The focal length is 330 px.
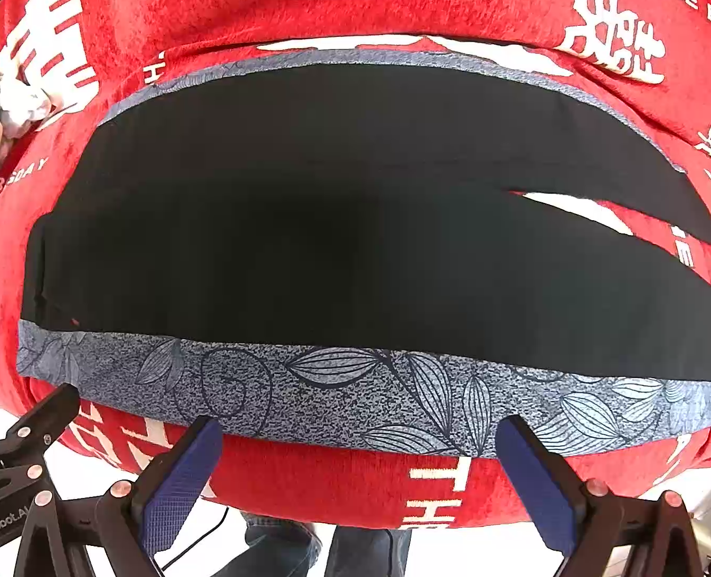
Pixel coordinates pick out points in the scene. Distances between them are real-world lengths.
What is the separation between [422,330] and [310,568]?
60.5 centimetres

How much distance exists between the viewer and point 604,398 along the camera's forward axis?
160 millimetres

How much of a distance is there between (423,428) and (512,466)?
3.37 inches

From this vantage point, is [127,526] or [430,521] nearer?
[127,526]

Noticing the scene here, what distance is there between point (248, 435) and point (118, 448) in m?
0.136

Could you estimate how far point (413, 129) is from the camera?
0.213 metres

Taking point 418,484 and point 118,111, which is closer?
point 418,484

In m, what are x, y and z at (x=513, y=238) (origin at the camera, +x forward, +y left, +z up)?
(0.190, -0.101, 0.034)

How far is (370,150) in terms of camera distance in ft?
0.682

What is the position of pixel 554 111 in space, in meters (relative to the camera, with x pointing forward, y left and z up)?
(0.223, -0.177, 0.168)

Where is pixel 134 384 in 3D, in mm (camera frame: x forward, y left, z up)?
(175, 150, -60)

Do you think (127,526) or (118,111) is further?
(118,111)

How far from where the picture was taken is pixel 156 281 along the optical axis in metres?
0.190

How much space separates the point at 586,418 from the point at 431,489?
0.113 meters

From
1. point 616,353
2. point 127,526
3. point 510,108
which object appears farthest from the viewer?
point 510,108

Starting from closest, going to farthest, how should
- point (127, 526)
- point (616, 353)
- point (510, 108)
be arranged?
1. point (127, 526)
2. point (616, 353)
3. point (510, 108)

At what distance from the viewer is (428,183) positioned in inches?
7.88

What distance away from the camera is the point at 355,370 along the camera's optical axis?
0.178 m

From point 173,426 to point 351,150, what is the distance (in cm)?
22.1

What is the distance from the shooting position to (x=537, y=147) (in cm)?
21.2

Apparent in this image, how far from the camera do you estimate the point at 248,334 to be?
182 mm

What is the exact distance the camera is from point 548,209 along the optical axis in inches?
7.58

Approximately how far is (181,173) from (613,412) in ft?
1.162
